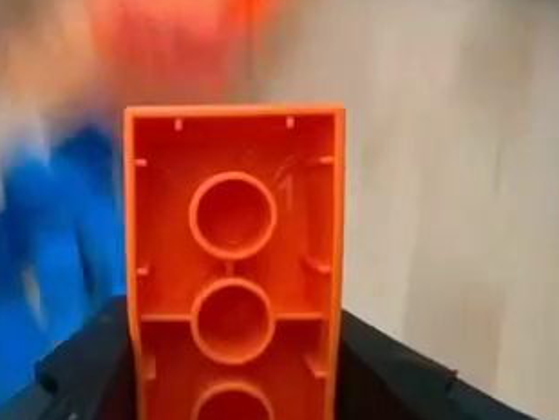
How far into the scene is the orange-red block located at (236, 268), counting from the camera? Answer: Around 8.9 cm
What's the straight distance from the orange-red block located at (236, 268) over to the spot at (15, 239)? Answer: Around 20.8 cm
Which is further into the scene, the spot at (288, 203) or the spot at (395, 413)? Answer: The spot at (288, 203)
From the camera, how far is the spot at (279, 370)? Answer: Around 9.2 cm
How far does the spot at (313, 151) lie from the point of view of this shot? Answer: Around 9.3 cm
